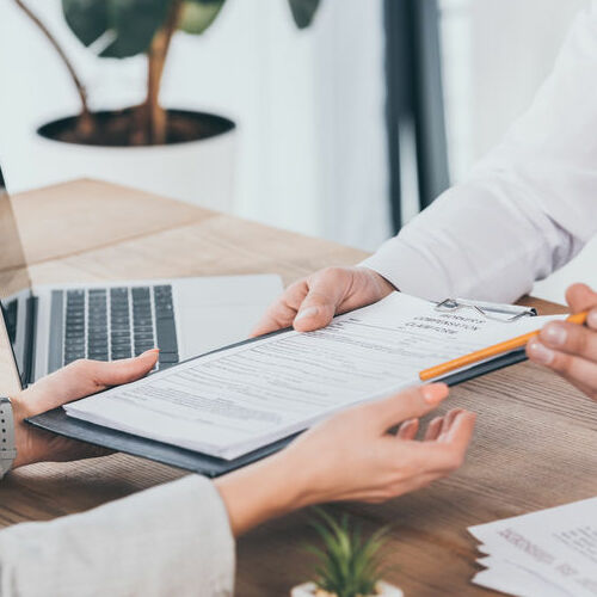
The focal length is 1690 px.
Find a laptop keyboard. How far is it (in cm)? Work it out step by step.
Pixel: (119, 324)
Endpoints: (65, 324), (174, 324)
Apparent span = 174 - 65 = 109 px
True span ~ 8.9 cm
Distance = focal length * true span / apparent span = 1690 * 8.9 / 109 = 138.0 cm
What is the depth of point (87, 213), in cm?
169.2
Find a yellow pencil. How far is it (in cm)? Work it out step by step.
Pixel: (490, 351)
Endpoints: (419, 377), (588, 314)
Apparent span = sqrt((588 - 419)**2 + (377 - 314)**2) = 180 px
True span ~ 11.4 cm
Distance = focal length * true span / apparent span = 1690 * 11.4 / 180 = 107.0 cm
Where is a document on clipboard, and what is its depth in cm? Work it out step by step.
Pixel: (294, 375)
Endpoints: (68, 414), (559, 318)
Apparent span = sqrt((559 - 68)**2 + (414 - 318)**2) = 500 px
True span ~ 32.7 cm
Distance = focal length * true span / apparent span = 1690 * 32.7 / 500 = 110.5 cm
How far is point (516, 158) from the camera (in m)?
1.477
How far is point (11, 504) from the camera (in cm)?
110.3
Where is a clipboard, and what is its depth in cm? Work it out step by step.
Pixel: (208, 461)
Endpoints: (29, 422), (523, 357)
Apparent span = sqrt((523 - 29)**2 + (422 - 357)**2) = 498 px
True span ~ 31.1 cm
Distance = focal length * true span / apparent span = 1690 * 31.1 / 498 = 105.5 cm
